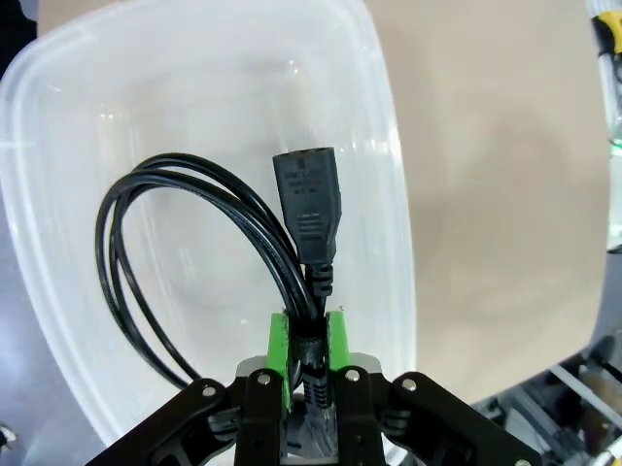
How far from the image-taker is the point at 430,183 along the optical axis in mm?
294

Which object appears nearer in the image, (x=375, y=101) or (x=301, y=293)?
(x=301, y=293)

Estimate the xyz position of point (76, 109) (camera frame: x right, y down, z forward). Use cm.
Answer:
(-16.4, -9.1, 19.6)

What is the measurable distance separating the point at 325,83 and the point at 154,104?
0.430 ft

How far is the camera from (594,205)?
33.3 cm

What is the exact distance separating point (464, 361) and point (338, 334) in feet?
0.986

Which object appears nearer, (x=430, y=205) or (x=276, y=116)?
(x=276, y=116)

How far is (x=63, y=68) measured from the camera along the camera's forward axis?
0.148 metres

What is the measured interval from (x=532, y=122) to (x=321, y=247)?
30.1 cm

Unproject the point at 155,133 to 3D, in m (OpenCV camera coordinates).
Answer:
(-0.118, -0.080, 0.241)

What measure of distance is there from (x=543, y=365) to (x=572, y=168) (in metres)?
0.264

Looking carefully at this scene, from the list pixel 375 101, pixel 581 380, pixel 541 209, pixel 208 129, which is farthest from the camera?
pixel 581 380

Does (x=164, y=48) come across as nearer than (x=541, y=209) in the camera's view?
Yes

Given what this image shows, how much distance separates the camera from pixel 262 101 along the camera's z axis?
0.247 metres

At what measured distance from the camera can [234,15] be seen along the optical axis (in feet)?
0.517

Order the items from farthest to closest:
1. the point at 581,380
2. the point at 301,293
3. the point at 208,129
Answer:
the point at 581,380 > the point at 208,129 > the point at 301,293

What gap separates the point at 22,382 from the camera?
0.341 meters

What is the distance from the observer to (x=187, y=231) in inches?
10.36

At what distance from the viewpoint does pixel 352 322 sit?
0.946ft

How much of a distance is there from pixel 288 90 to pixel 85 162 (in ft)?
0.528

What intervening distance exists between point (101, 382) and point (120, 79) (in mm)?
209

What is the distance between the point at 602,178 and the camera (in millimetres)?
326

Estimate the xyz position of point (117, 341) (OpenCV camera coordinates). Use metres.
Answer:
(-0.146, 0.078, 0.231)
